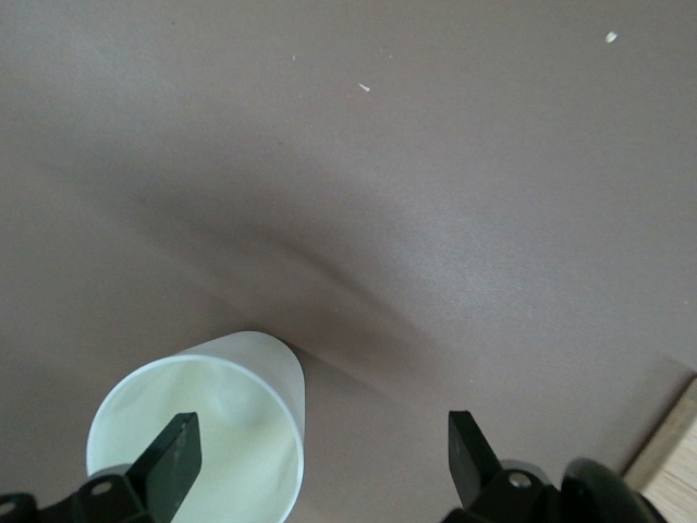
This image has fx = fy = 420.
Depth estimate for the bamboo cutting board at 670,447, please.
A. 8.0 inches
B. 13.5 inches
A. 8.0 inches

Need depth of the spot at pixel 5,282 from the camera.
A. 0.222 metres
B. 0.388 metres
A. 0.222 metres

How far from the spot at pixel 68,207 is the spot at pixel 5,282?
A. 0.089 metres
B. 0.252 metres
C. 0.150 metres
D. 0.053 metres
D. 0.053 metres

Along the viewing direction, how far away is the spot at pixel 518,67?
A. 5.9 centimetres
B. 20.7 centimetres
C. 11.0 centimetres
B. 20.7 centimetres

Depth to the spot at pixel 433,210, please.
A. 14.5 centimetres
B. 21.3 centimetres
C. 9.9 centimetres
B. 21.3 centimetres

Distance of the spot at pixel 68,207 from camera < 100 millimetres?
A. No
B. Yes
A. No

